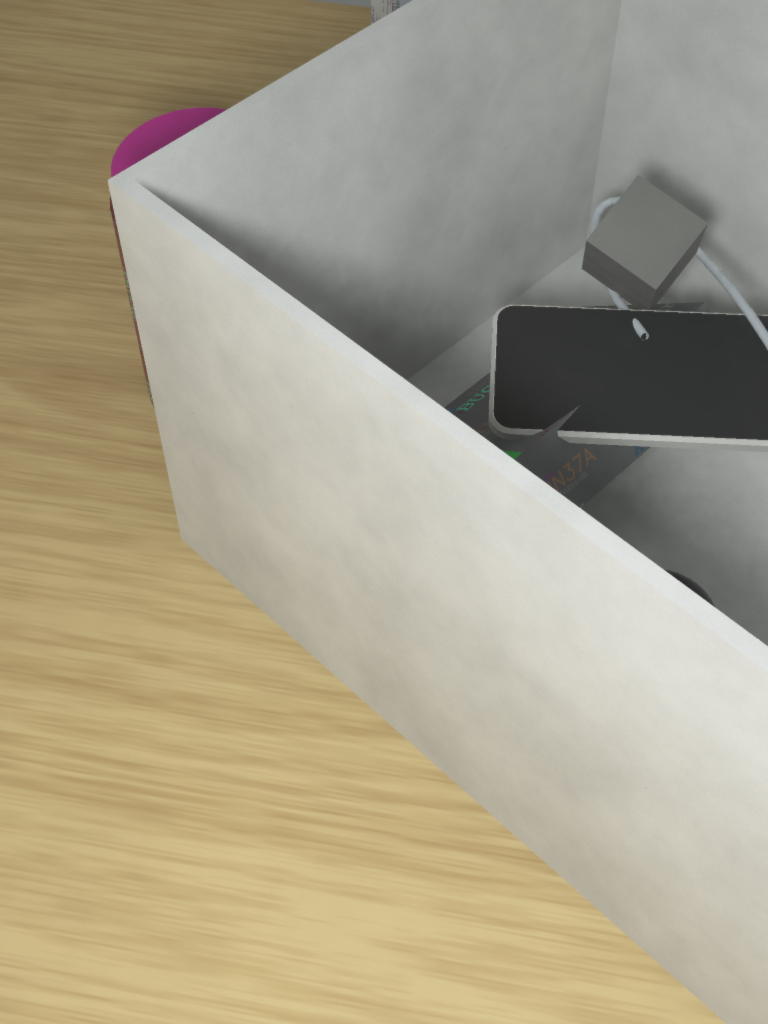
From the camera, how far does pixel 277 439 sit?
52.7 centimetres

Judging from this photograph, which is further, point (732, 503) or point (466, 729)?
point (732, 503)

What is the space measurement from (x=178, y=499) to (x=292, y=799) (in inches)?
5.87

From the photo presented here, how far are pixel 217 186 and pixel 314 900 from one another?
287mm

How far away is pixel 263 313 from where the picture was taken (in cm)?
47.5

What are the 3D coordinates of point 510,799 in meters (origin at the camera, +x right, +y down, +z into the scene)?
(0.051, 0.116, 0.567)

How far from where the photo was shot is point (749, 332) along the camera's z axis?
62.9 cm

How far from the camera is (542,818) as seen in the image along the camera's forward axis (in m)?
0.554

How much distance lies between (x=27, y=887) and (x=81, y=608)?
0.136m

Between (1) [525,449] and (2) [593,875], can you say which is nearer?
(2) [593,875]

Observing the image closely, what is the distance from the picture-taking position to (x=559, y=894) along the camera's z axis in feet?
1.873

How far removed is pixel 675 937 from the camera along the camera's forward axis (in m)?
0.527

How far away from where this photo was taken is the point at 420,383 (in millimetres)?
735

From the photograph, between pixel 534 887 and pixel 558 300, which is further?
pixel 558 300

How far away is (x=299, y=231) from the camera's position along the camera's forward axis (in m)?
0.593

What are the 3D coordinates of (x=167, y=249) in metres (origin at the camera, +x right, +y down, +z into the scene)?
(-0.077, -0.094, 0.500)

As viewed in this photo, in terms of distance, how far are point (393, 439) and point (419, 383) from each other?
0.280 m

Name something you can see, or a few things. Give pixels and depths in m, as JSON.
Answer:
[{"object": "block", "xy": [643, 244], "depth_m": 0.615}]
